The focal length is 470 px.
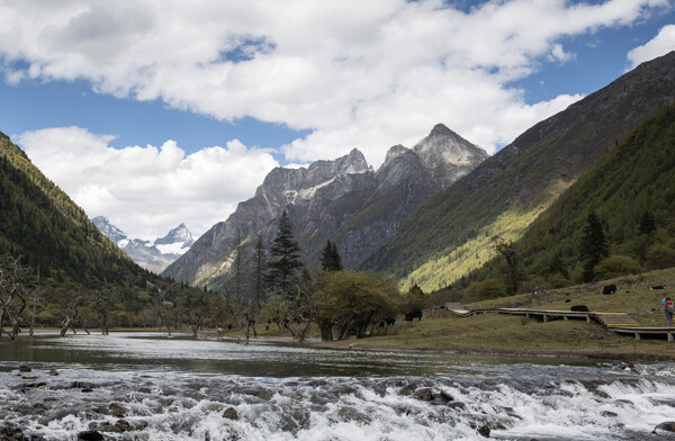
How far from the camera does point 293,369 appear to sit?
1588 inches

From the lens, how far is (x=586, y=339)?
5597 centimetres

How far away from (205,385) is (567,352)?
4085 centimetres

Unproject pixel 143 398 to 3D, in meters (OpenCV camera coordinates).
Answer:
(-9.74, 8.95, 23.55)

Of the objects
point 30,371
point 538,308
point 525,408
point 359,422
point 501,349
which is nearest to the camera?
point 359,422

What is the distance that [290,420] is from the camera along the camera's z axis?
2183 centimetres

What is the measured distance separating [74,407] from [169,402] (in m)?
4.19

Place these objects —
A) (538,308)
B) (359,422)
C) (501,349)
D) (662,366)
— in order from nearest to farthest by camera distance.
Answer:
(359,422) → (662,366) → (501,349) → (538,308)

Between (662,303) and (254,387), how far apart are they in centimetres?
5450

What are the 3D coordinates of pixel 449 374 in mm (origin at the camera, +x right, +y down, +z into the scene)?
(8677, 11904, 36375)

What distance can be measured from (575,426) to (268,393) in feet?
54.8

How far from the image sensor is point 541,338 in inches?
2309

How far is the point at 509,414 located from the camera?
25.4 meters

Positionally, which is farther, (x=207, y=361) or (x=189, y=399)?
(x=207, y=361)

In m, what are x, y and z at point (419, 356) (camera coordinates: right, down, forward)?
(9.63, 16.00, 55.38)

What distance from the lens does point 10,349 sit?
186ft

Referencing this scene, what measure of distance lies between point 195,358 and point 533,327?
42801 mm

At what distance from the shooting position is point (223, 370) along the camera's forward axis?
38.9m

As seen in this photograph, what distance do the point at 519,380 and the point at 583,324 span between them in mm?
32599

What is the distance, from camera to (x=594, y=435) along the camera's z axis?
22828 millimetres

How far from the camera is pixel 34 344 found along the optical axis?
224 feet

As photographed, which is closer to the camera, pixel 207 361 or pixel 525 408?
pixel 525 408

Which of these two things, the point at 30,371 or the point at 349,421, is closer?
the point at 349,421
